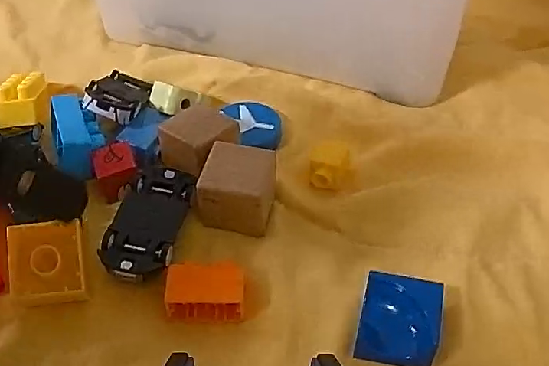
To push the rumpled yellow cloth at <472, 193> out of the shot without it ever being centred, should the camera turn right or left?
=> left
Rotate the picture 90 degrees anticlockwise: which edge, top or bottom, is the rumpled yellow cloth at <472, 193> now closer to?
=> top
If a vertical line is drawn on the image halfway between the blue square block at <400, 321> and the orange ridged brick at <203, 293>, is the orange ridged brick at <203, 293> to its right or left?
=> left
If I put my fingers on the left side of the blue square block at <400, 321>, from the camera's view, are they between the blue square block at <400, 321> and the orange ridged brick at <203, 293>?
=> yes
